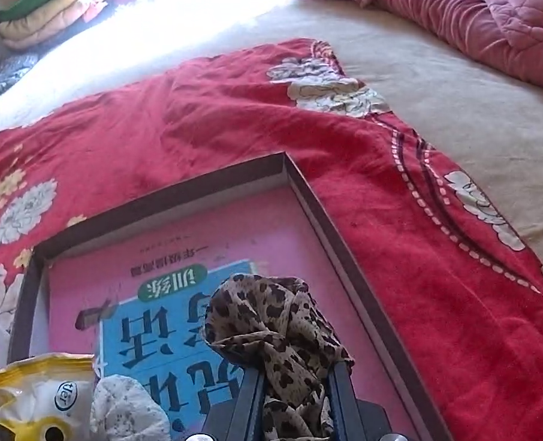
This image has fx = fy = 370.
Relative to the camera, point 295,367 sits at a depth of 10.8 centimetres.
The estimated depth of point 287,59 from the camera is 51.7 centimetres.
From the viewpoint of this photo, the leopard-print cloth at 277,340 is 11.6 centimetres away.
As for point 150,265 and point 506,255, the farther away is point 150,265.
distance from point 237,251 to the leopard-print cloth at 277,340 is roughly 14.3 centimetres
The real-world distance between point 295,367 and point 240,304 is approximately 3.0 centimetres.
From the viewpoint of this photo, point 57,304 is 24.8 centimetres away.
